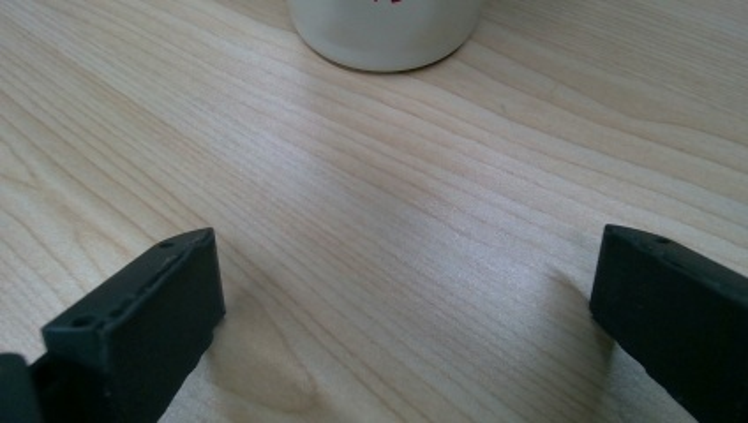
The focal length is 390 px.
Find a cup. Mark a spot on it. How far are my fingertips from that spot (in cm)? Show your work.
Where the fingertips would meet: at (403, 233), depth ≈ 11.2 cm
Cup: at (380, 36), depth ≈ 12.1 cm
Forward = object depth − fingertip depth = 12.1 − 11.2 = 0.9 cm
Right of the fingertips ≈ -0.7 cm
Down from the fingertips ≈ -6.2 cm
Total distance = √(forward² + right² + down²) = √(0.9² + (-0.7)² + (-6.2)²) = 6.3 cm
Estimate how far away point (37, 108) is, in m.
0.127
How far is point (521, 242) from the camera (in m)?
0.105
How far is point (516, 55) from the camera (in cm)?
13.8
